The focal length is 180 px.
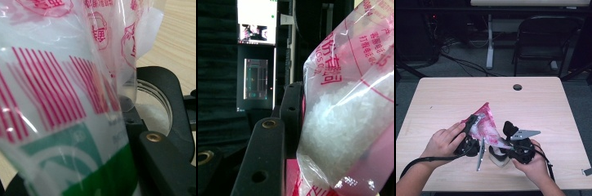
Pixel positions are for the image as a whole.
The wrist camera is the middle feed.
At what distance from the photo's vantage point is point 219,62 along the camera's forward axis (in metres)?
1.936

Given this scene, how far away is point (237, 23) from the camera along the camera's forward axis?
1.726 metres

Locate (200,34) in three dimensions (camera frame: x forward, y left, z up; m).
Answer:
(1.920, 0.990, 0.658)

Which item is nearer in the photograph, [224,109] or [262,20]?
[262,20]

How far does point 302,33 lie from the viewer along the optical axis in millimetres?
1053

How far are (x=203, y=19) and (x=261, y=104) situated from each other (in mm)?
1087

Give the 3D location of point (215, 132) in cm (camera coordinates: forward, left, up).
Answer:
(199.9, 86.7, -37.8)

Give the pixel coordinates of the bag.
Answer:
(366,101)

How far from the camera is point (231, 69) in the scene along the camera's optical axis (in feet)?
6.357

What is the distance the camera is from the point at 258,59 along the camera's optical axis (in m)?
1.729

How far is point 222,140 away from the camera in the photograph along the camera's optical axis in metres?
2.007

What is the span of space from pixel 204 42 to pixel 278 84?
91.5 centimetres

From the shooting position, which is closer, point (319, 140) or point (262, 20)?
point (319, 140)

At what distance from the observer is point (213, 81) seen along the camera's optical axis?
1955 millimetres

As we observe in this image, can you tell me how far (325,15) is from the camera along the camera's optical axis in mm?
1343

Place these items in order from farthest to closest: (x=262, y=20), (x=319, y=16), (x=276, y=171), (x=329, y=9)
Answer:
(x=262, y=20) → (x=329, y=9) → (x=319, y=16) → (x=276, y=171)

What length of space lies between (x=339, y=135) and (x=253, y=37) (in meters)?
1.808

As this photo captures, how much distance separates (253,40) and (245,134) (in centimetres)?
100.0
